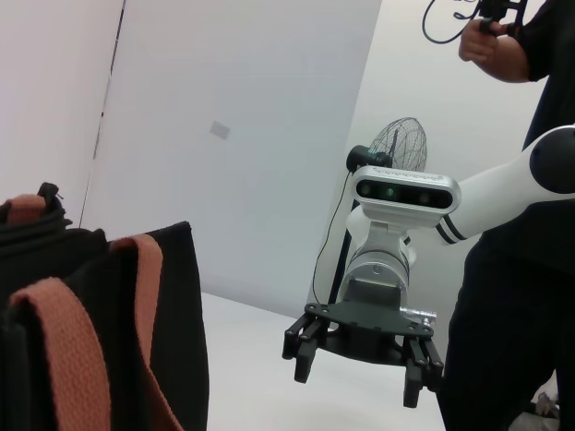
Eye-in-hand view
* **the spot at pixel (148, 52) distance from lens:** 897mm
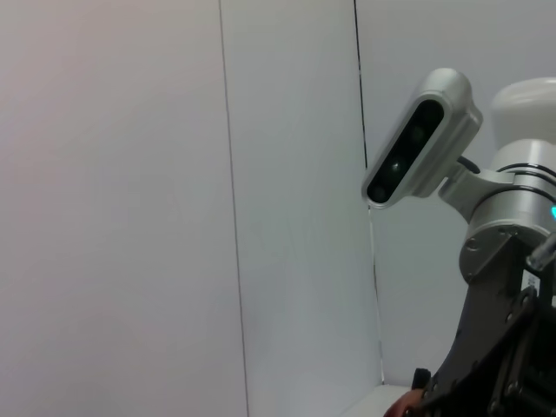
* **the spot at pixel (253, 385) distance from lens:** 624mm
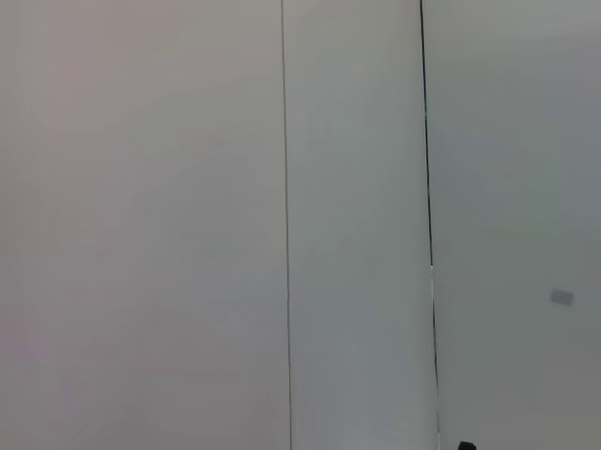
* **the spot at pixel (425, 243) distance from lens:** 920mm
